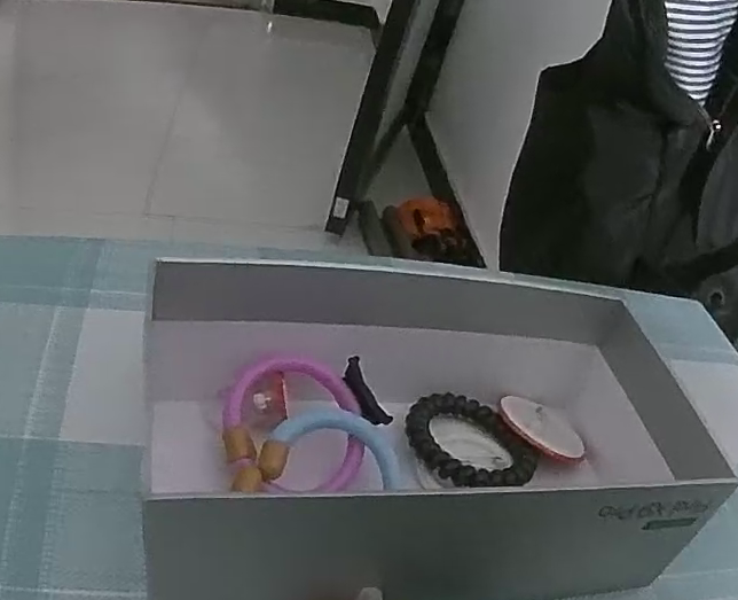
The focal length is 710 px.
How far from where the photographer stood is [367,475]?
0.244m

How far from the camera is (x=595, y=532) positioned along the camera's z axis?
0.194 m

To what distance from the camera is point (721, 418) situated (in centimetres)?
33.0

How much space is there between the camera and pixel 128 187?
3.843ft

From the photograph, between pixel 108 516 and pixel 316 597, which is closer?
pixel 316 597

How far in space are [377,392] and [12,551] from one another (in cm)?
14.6

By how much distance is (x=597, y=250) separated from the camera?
50.8 centimetres

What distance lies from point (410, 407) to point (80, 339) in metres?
0.136

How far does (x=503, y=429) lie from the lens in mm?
271

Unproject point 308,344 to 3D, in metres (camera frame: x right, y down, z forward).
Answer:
(-0.021, 0.016, 0.253)

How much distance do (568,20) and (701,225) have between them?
0.641m

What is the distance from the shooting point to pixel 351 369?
0.243 m

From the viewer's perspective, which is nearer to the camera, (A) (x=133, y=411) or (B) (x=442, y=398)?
(A) (x=133, y=411)

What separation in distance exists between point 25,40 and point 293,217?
3.692 ft

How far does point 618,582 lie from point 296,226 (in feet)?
3.290

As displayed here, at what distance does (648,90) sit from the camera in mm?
415

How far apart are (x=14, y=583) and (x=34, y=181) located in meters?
1.109

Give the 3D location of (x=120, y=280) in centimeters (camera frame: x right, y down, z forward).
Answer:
(-11.1, -1.3, 30.5)

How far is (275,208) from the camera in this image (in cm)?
121.6

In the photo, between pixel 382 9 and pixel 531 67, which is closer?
pixel 531 67

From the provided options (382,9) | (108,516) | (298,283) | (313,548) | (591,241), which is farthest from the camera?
(382,9)

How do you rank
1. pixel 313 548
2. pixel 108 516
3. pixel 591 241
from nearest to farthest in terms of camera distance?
pixel 313 548, pixel 108 516, pixel 591 241

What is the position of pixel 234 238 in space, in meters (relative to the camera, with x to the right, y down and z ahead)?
(-0.212, -0.103, 1.111)
